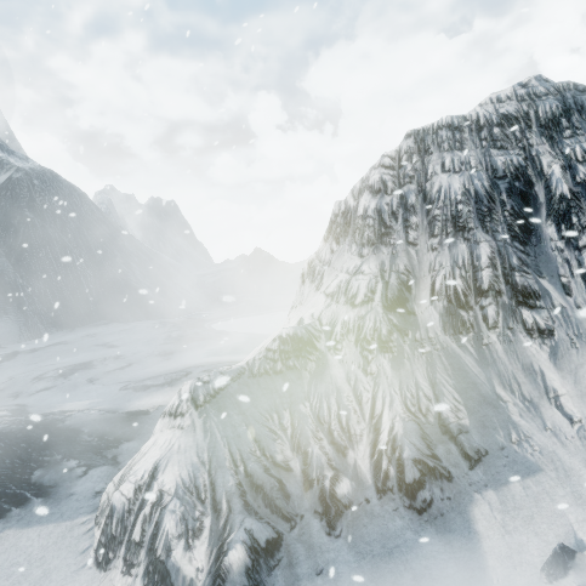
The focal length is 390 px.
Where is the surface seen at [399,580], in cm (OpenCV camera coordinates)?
(81, 215, 299)

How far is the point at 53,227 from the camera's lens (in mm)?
22934

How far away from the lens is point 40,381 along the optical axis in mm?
10103

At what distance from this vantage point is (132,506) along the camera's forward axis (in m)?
3.59

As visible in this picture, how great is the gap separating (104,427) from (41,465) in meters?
1.05

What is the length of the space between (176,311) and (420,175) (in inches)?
783

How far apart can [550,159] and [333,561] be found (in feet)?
21.0

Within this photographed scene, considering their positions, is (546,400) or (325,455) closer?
(325,455)

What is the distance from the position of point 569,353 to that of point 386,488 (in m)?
2.79

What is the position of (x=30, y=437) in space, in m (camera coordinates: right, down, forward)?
(-3.53, 1.94, 5.41)

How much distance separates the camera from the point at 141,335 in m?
15.7

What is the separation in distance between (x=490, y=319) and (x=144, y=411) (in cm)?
568

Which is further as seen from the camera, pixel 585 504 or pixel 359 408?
pixel 359 408

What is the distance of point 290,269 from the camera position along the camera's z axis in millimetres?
34115

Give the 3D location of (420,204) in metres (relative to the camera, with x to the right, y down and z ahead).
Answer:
(2.15, -1.49, 6.41)

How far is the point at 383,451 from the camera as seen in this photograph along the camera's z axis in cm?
378

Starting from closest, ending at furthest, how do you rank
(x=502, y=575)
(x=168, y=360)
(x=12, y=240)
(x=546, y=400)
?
(x=502, y=575)
(x=546, y=400)
(x=168, y=360)
(x=12, y=240)

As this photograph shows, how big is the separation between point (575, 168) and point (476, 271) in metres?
2.49

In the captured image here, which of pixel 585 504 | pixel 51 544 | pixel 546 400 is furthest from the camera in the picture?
pixel 546 400

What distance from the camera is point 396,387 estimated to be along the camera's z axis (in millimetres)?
4535

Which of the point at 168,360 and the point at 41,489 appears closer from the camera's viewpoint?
the point at 41,489

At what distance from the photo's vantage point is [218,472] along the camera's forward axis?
3662 millimetres

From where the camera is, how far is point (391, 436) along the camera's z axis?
3916mm
